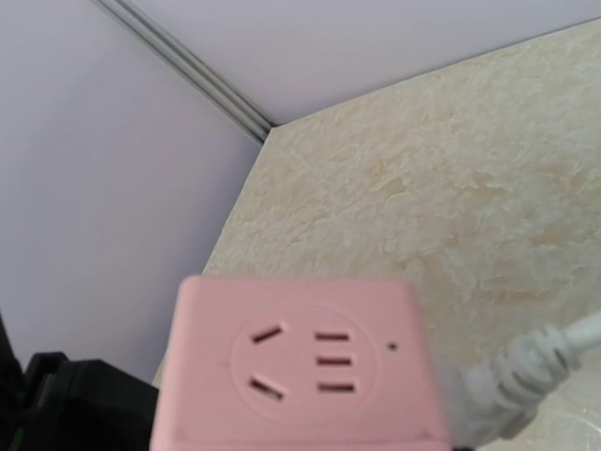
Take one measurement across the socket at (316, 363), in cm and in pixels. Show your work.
Actual size ≈ 6.0 cm
Opposite edges: (165, 363), (430, 363)
Size in the image = 430 − 165 = 265 px
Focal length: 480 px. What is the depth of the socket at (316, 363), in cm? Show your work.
Depth = focal length × actual size / size in the image = 480 × 6.0 / 265 = 10.9 cm
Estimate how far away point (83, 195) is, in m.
0.673
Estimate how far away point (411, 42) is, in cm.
59.5
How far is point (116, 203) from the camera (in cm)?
70.7
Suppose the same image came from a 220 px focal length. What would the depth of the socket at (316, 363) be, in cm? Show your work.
Depth = focal length × actual size / size in the image = 220 × 6.0 / 265 = 5.0 cm
